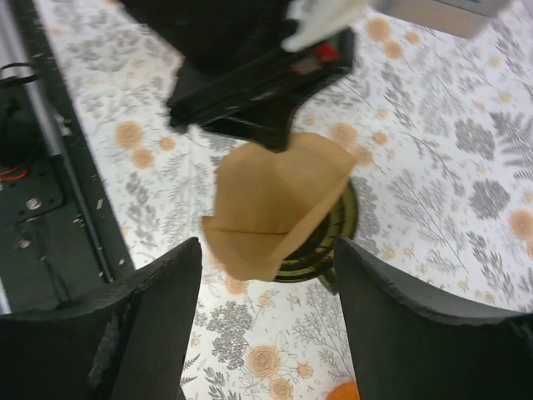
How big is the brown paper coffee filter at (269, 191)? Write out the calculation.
Physical span ≈ 11.3 cm
Edge pixels: (216, 257), (317, 134)
Span in the image = sqrt((317 - 216)^2 + (257 - 134)^2) = 159 px
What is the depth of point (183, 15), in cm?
12.4
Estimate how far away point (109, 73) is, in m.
0.468
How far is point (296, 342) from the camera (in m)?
0.427
